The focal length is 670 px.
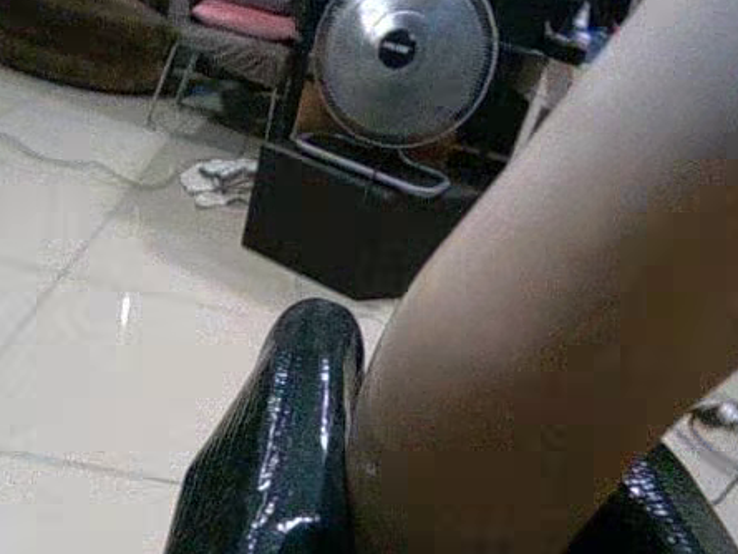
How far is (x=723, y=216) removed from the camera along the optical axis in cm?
6.6

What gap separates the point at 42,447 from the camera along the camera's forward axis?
0.976 m

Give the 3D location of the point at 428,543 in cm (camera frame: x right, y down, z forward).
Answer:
(0.5, 2.3, 5.9)

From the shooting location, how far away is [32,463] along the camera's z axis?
947 millimetres

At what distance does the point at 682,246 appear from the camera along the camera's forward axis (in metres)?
0.067

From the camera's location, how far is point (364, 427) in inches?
2.43

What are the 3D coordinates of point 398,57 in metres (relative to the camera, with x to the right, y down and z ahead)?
(0.063, -0.478, 1.451)

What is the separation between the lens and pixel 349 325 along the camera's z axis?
3.60 inches

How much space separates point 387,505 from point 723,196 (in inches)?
1.70

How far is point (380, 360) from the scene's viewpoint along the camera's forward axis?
0.062m

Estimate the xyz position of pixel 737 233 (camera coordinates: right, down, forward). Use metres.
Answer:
(0.036, -0.004, 0.066)

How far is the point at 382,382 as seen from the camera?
0.061 meters

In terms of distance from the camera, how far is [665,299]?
69mm
